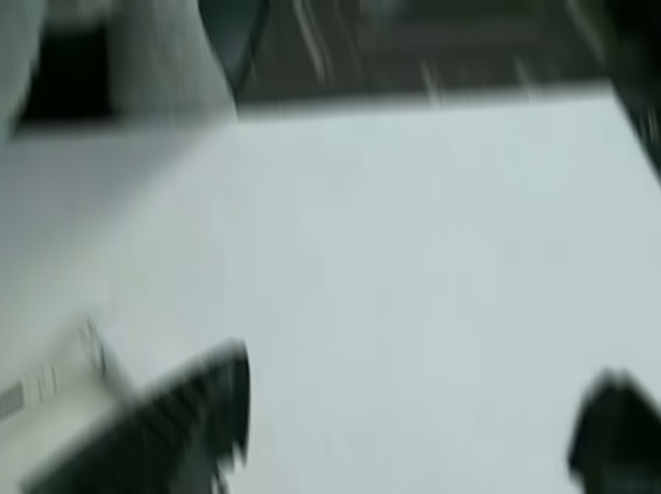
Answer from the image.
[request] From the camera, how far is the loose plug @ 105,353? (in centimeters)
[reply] Roughly 33.0 centimetres.
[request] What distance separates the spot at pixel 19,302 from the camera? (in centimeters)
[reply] Close to 35.6 centimetres.
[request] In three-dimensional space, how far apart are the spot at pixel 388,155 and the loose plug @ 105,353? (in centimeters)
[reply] They're about 21.8 centimetres apart.
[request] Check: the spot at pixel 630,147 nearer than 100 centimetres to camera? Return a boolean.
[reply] True
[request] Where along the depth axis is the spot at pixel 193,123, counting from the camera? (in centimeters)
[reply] 43.5 centimetres or so.
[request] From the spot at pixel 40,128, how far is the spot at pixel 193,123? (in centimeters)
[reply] About 9.1 centimetres.
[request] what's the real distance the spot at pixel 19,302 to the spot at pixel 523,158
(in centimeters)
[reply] That's roughly 32.0 centimetres.
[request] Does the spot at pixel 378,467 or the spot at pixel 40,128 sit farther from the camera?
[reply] The spot at pixel 40,128 is the farther one.
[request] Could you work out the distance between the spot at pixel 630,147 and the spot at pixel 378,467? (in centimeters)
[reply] Just about 28.8 centimetres.
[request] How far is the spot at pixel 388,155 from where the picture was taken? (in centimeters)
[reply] Close to 45.6 centimetres.
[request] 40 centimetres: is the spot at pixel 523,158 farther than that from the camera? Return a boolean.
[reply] True
